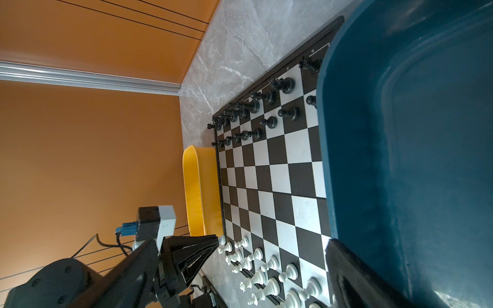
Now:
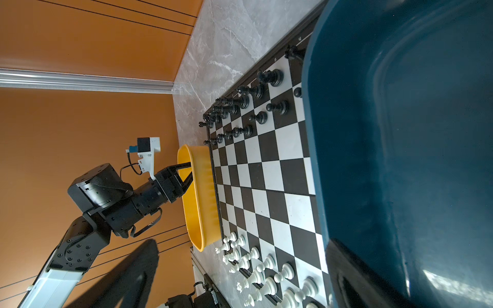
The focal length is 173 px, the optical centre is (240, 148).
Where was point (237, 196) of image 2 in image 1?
[243, 198]
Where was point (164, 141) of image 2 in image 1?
[167, 142]
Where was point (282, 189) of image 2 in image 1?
[289, 191]
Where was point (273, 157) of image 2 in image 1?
[281, 161]
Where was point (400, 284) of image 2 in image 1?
[401, 285]
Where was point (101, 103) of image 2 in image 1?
[110, 101]
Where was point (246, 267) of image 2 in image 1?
[249, 268]
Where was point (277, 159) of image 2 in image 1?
[285, 162]
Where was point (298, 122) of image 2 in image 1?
[308, 128]
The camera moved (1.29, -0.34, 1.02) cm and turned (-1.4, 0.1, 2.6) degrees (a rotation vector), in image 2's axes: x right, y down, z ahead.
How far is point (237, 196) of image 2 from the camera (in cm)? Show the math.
Match in image 1: (243, 198)
Lens distortion: small
With the camera's turn undone = (243, 198) rotated by (1.4, -0.1, -2.6) degrees = (245, 193)
Shift in x = 245 - 237 = 8 px, too small to triangulate
Estimated depth ≈ 31.3 cm
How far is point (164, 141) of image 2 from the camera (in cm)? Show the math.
Match in image 1: (167, 142)
Lens distortion: small
With the camera's turn undone = (167, 142) rotated by (1.4, -0.1, -2.6) degrees = (166, 141)
Shift in x = 166 - 164 = 2 px, too small to triangulate
Estimated depth ≈ 80.7 cm
